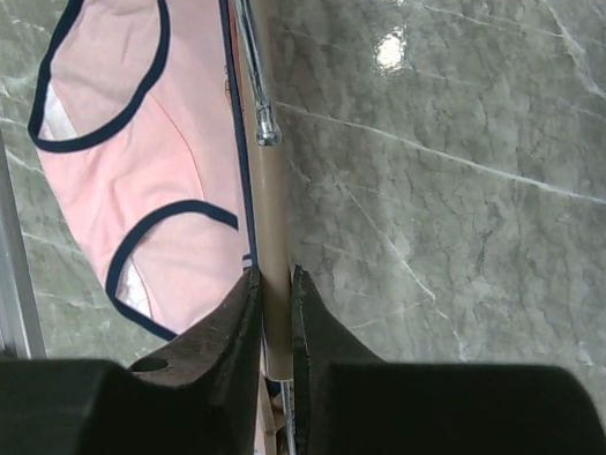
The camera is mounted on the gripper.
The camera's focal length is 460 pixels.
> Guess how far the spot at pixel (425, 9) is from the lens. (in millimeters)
252
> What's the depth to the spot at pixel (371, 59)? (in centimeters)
25.9
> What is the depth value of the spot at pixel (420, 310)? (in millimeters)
285
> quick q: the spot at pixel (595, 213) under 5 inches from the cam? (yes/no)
No.
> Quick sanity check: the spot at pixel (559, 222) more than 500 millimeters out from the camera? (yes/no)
No.
